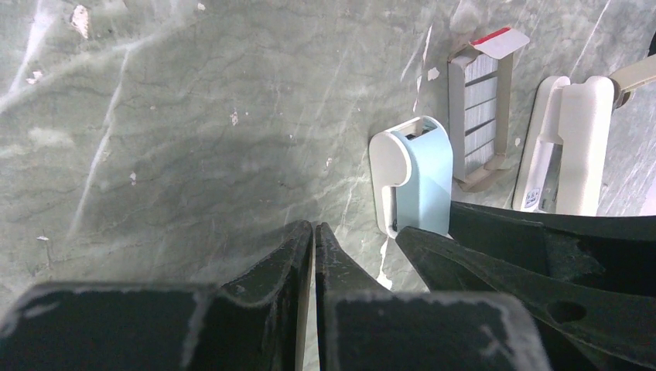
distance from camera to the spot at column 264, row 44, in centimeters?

11.7 cm.

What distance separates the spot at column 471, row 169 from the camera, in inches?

8.0 in.

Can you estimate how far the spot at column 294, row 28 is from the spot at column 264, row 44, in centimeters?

1.4 cm.

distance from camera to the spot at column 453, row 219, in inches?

6.6 in.

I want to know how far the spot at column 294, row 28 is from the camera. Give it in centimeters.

12.1 cm.

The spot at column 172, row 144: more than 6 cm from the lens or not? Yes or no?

Yes.

